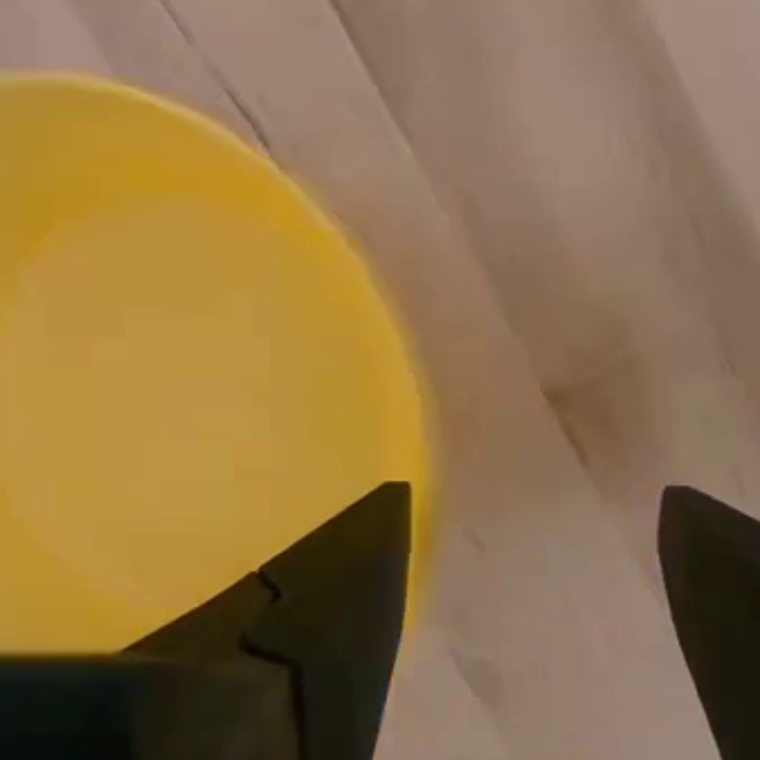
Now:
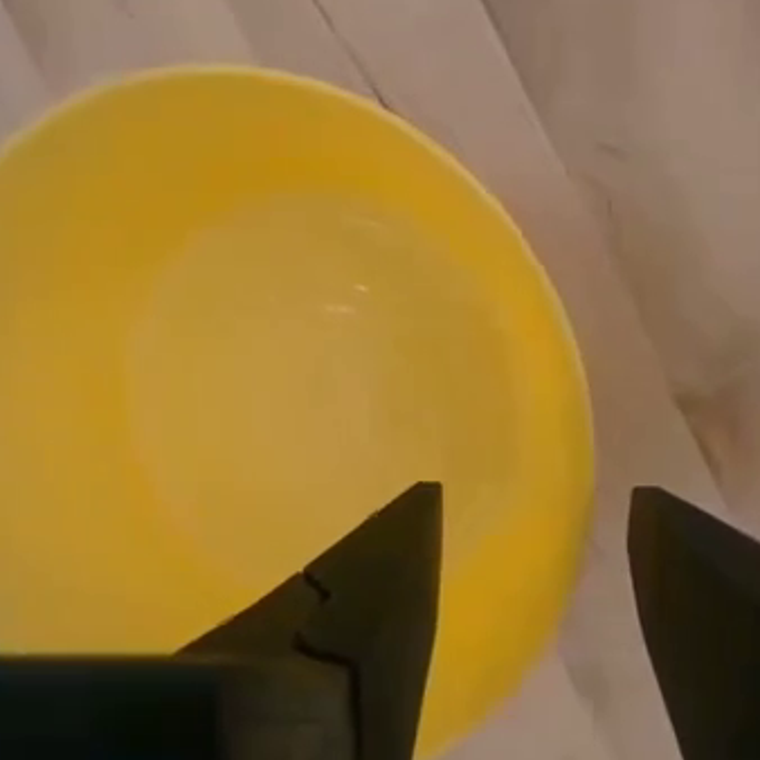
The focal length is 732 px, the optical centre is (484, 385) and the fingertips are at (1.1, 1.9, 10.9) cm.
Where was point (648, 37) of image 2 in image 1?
[498, 41]
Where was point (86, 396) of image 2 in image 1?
out of view
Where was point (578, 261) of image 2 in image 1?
[443, 262]
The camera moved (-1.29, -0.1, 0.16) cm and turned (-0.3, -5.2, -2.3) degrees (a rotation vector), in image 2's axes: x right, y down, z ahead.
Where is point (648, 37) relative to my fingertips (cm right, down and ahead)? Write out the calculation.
In image 1: (498, 41)
Lens distortion: small
Without the rotation = (498, 41) rotated by (0.3, 5.2, 2.3) degrees = (579, 36)
Shift in x = 579 − 648 = -69 px
Pixels from centre = 579 − 484 = 95 px
Depth = (focal length × move right − pixels from centre × move ahead) / shift = (732 × (-1.29) − 95 × 0.16) / (-69) = (-944.28 − 15.2) / (-69) = -959.48 / (-69) = 13.9 cm
Right of the camera = (x − centre x) × depth / focal length = (648 − 484) × 13.9 / 732 = 3.1 cm
Down from the camera = (y − centre y) × depth / focal length = (37 − 385) × 13.9 / 732 = -6.6 cm
From the fingertips = (right, down, depth) − fingertips = (3.1, -6.6, 13.9) − (1.1, 1.9, 10.9) = (2.0, -8.5, 3.0) cm
Between the fingers? no
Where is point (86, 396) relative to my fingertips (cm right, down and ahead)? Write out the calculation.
In image 1: out of view, so can't triangulate
Depth by eye ≈ 12.9 cm
Right of the camera = (x − centre x) × depth / focal length = (86 − 484) × 12.9 / 732 = -7.0 cm
Down from the camera = (y − centre y) × depth / focal length = (396 − 385) × 12.9 / 732 = 0.2 cm
From the fingertips = (right, down, depth) − fingertips = (-7.0, 0.2, 12.9) − (1.1, 1.9, 10.9) = (-8.1, -1.7, 2.0) cm
Between the fingers? no
